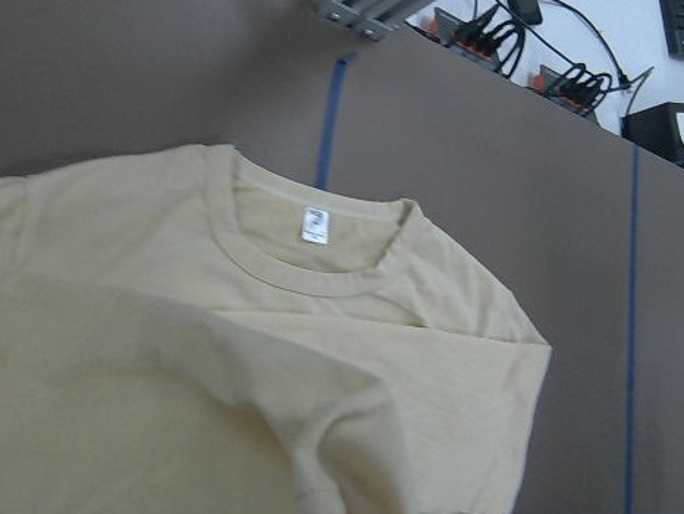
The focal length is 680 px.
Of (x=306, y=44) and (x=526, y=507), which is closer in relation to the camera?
(x=306, y=44)

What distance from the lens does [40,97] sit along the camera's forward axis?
0.404 m

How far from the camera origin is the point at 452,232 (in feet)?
1.908

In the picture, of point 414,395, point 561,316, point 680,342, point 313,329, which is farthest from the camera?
point 680,342

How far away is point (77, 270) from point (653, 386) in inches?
23.26

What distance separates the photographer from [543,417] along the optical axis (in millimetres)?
615

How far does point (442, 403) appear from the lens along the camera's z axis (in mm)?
544

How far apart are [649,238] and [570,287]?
0.516ft

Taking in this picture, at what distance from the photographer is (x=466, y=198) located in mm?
596

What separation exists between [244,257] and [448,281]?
189 millimetres

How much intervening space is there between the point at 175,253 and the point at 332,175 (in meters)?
0.139

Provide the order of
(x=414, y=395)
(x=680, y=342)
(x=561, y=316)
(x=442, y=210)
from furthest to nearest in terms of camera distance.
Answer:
(x=680, y=342) > (x=561, y=316) > (x=442, y=210) > (x=414, y=395)

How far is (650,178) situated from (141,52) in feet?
1.919

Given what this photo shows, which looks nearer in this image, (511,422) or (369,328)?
(369,328)

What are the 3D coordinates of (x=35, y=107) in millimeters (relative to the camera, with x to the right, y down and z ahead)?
(-180, -88, 403)

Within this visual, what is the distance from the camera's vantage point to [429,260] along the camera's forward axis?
0.561m

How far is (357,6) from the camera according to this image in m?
0.509

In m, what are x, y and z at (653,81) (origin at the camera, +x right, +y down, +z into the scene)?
(0.464, -0.261, 0.996)

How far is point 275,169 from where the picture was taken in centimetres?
49.0

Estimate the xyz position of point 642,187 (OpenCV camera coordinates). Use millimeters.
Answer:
(337, -78, 757)

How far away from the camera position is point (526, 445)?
0.595 meters

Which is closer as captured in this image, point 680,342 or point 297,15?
point 297,15

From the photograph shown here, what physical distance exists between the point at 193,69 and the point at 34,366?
0.220 metres
